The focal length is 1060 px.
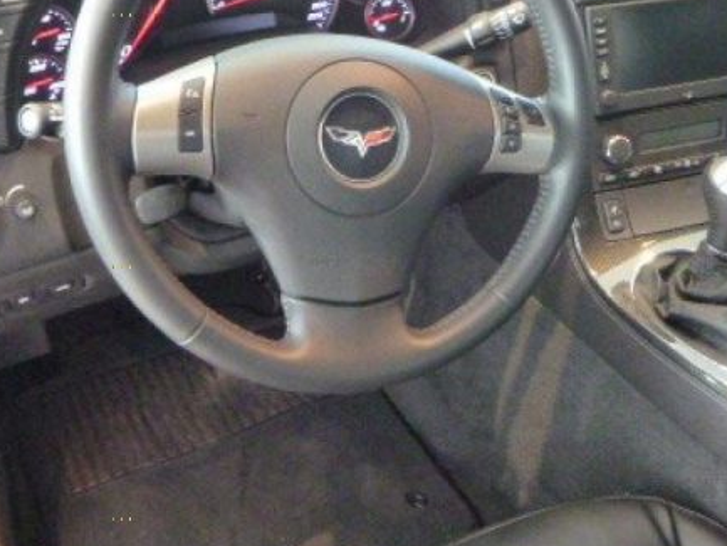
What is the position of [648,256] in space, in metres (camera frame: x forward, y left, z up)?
(1.39, -0.38, 0.02)

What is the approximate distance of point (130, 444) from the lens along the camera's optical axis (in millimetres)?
1805

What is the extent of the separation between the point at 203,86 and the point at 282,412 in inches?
39.3

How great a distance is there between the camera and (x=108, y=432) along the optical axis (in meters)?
1.83

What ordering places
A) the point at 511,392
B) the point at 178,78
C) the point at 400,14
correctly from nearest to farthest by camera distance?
the point at 178,78, the point at 400,14, the point at 511,392

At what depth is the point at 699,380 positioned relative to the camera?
1.22 m

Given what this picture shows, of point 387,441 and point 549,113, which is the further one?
point 387,441

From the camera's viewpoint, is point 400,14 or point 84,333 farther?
point 84,333

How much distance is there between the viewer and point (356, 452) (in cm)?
178

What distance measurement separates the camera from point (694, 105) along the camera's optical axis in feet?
4.68

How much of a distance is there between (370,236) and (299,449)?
0.85m

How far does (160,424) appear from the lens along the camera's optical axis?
184cm

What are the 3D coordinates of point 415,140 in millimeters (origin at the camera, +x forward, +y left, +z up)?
(996, -49, 125)

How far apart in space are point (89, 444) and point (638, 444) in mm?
906

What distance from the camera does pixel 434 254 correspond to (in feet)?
5.72

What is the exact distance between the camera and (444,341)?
1016mm

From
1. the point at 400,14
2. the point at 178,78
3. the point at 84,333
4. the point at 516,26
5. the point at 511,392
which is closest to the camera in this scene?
the point at 178,78

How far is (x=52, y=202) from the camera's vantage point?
127cm

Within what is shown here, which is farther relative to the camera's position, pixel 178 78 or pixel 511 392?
pixel 511 392

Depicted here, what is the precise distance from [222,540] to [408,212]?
0.81 meters

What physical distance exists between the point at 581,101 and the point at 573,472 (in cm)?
69

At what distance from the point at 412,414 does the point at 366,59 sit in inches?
38.0

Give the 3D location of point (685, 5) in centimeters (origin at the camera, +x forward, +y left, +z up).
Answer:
(138, -43, 36)
